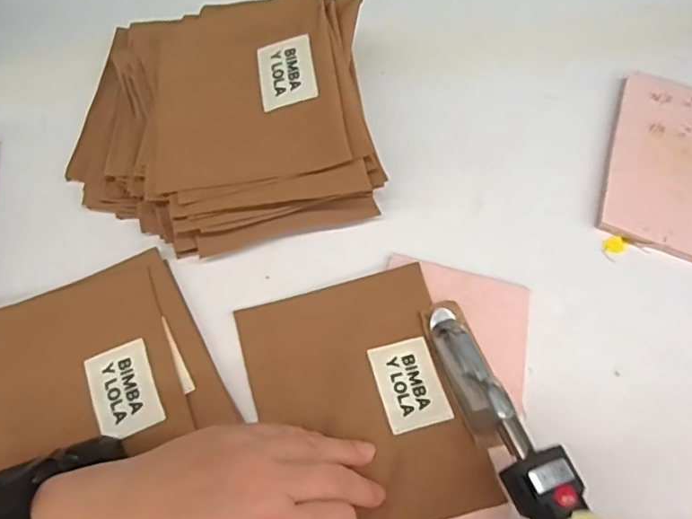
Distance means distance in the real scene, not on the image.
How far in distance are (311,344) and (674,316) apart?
0.264 metres

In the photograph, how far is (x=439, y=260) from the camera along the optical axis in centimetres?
43.4

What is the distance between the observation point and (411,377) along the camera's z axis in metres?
0.379

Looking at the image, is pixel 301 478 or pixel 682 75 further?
pixel 682 75

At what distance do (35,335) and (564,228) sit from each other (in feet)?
1.291

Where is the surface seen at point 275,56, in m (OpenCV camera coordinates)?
(-0.054, -0.151, 0.436)

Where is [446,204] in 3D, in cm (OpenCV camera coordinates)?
(7.7, -4.2, 45.6)

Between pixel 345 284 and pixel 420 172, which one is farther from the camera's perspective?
pixel 420 172

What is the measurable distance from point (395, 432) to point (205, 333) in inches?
5.62

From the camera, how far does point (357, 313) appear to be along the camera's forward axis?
40.3 centimetres

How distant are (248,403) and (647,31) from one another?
0.540 m

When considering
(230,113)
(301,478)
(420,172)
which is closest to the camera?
(301,478)

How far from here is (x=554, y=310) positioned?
16.70 inches

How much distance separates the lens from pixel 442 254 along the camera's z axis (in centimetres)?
43.7

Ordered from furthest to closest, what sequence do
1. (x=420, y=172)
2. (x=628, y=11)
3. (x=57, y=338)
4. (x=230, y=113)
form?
(x=628, y=11), (x=420, y=172), (x=230, y=113), (x=57, y=338)

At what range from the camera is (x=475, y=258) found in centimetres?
43.9

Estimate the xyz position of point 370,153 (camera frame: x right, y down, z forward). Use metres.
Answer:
(0.016, -0.074, 0.408)

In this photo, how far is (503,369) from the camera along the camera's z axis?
38.7cm

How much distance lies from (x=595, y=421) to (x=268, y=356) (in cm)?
22.2

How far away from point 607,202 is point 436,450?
0.799ft

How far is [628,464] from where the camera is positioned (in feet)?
1.233

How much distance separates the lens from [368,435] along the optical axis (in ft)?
1.179
